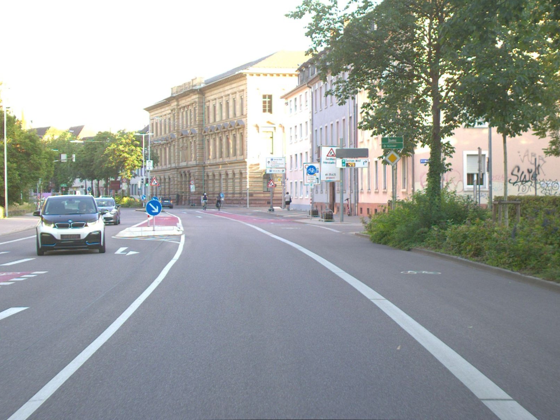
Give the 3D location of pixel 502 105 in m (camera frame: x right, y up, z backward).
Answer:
(5.22, 2.43, -28.12)

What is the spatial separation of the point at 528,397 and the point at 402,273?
14.6 meters

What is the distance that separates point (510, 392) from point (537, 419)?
1068 mm

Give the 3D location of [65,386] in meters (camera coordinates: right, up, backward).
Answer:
(-1.70, -1.39, -9.52)

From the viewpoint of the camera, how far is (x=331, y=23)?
113ft

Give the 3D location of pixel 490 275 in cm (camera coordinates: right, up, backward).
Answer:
(414, -127, -2352)

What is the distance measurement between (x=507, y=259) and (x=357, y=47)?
12.5m

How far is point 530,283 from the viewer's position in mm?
21391

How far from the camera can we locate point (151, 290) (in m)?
18.8

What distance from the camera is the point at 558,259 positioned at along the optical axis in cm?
2161

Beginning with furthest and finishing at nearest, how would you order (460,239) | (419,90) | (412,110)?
1. (412,110)
2. (419,90)
3. (460,239)

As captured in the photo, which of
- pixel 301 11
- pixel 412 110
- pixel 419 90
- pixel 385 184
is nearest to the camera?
pixel 301 11

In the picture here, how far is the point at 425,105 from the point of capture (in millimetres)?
37289

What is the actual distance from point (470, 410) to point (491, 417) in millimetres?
344

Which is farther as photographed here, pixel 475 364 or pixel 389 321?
pixel 389 321

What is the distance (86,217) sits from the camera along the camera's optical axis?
3162 centimetres

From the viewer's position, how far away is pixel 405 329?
44.4 ft

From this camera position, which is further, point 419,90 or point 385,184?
point 385,184

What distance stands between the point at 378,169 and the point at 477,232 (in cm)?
4932

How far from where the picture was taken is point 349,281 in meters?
21.0

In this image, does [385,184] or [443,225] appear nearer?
[443,225]

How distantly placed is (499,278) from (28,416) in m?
15.4

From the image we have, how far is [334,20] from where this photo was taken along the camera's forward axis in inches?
1365
